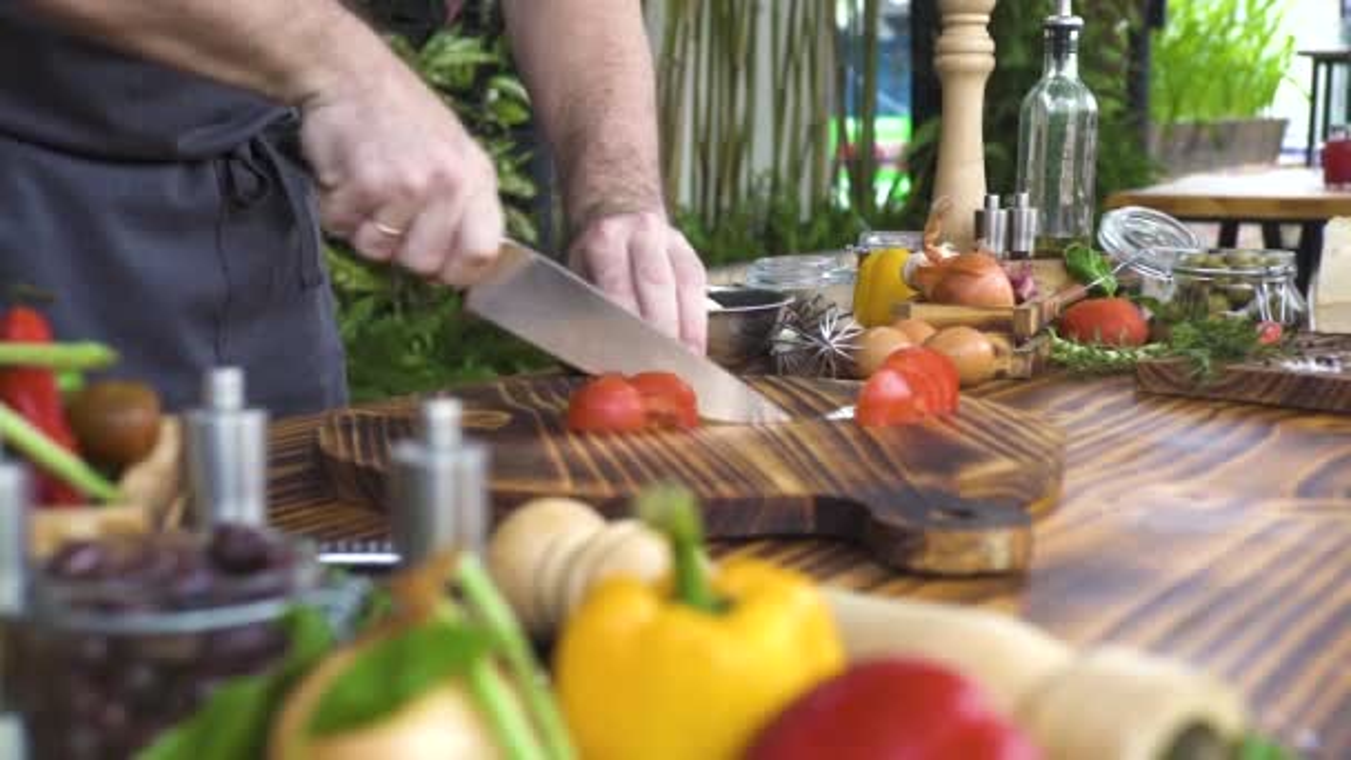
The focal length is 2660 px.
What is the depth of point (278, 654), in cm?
106.6
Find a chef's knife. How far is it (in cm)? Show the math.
Pixel: (603, 332)
Edge pixels: (483, 278), (785, 421)
Size in the image = sqrt((785 - 483)^2 + (421 - 278)^2) = 334 px
Actual size: about 20.1 cm
Distance from the camera = focal length * actual size / size in the image = 2660 * 20.1 / 334 = 160.1 cm
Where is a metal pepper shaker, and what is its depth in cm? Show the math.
Pixel: (438, 485)
Edge pixels: (429, 556), (443, 398)
Size in the image = sqrt((443 - 429)^2 + (556 - 398)^2) = 159 px
Actual size: about 6.6 cm
Distance from the camera = focal length * actual size / size in the image = 2660 * 6.6 / 159 = 110.4 cm
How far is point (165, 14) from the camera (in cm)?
162.4
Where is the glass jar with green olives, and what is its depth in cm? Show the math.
Pixel: (1238, 285)
Edge pixels: (1172, 278), (1303, 298)
Size in the image = sqrt((1303 - 1172)^2 + (298 - 278)^2) = 133 px
Actual size: about 9.7 cm
Distance from the camera = focal length * actual size / size in the image = 2660 * 9.7 / 133 = 194.0 cm
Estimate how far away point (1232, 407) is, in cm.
178.7
